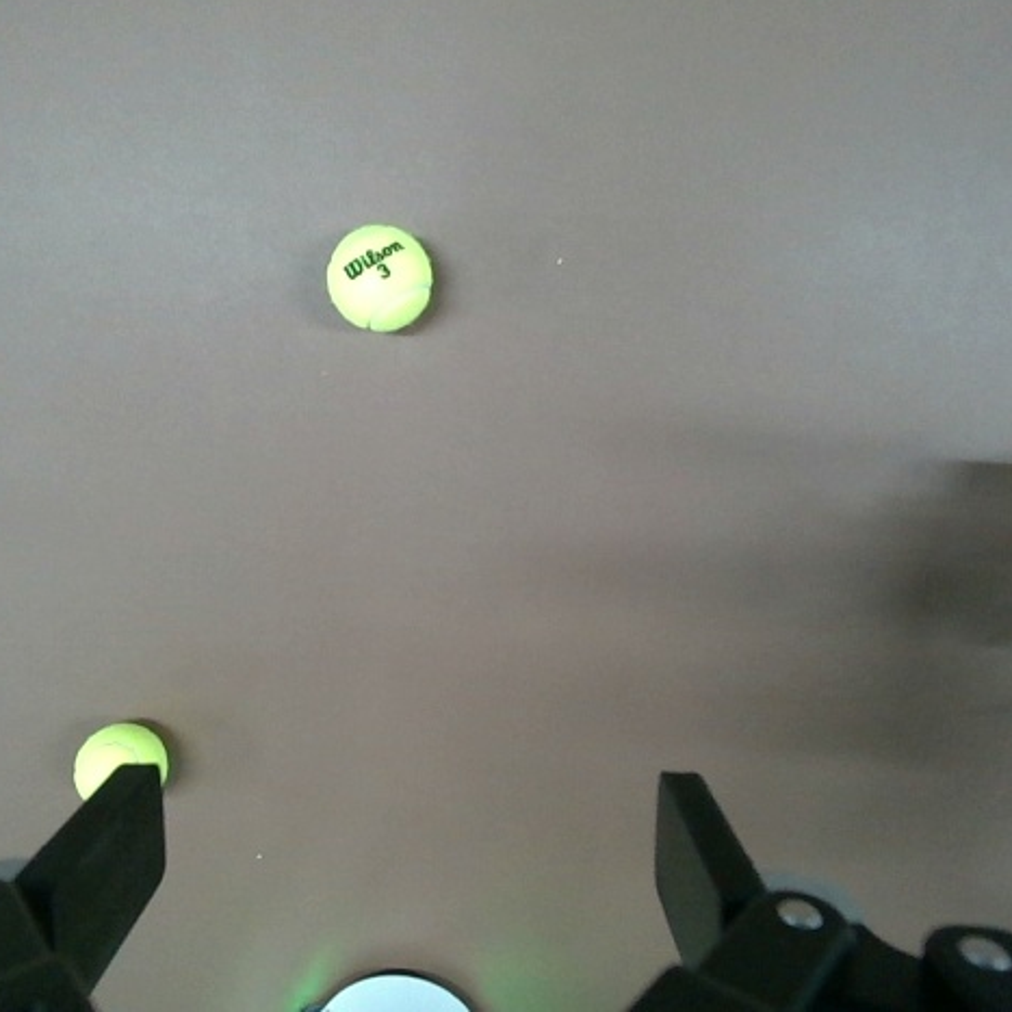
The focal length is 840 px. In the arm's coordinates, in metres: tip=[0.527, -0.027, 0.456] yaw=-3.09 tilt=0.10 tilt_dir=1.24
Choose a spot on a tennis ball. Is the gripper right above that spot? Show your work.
Tennis ball: at (378, 269)
Spot straight below the gripper: (473, 472)
Offset right in the picture: about -0.056 m
Offset up in the picture: about 0.141 m
Picture right, in the arm's axes = (cos(yaw), sin(yaw)) = (cos(-3.09), sin(-3.09)) = (-0.999, -0.052)
Picture up, in the arm's axes = (-sin(yaw), cos(yaw)) = (0.052, -0.999)
Move = offset right * picture right + offset up * picture up = -0.056 * (-0.999, -0.052) + 0.141 * (0.052, -0.999) = (0.063, -0.138) m
Target = tip + move = (0.527, -0.027) + (0.063, -0.138) = (0.590, -0.165) m
Distance to move = sqrt(0.063^2 + (-0.138)^2) = 0.152 m
Lined up (within 0.02 m)? 0.152 >= 0.02, so no
